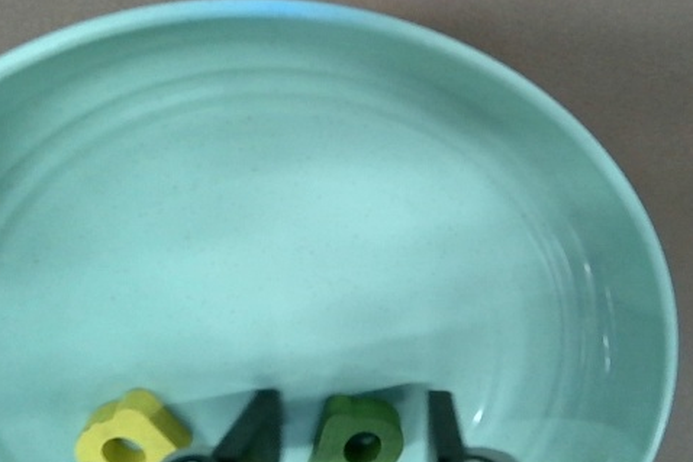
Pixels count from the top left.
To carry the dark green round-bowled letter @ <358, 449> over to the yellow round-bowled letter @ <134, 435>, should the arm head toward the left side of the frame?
Yes

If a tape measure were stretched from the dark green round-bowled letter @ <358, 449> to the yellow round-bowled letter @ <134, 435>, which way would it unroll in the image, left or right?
Left

